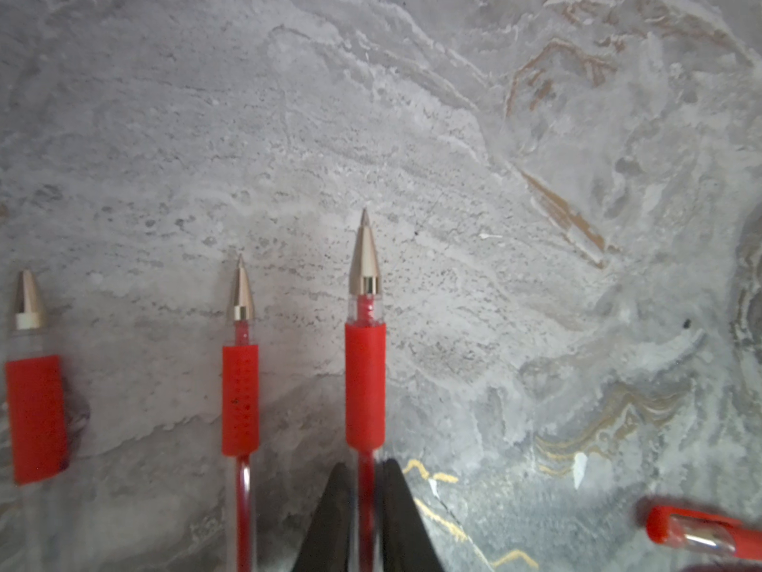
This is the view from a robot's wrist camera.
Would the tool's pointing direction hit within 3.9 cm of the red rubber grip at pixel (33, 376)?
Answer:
Nope
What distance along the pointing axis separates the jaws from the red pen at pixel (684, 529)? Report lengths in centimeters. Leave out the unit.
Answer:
1.2
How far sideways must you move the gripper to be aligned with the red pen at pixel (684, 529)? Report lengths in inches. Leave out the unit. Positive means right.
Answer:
5.0
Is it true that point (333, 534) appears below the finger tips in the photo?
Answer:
Yep
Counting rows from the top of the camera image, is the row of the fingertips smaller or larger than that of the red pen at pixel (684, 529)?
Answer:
Smaller
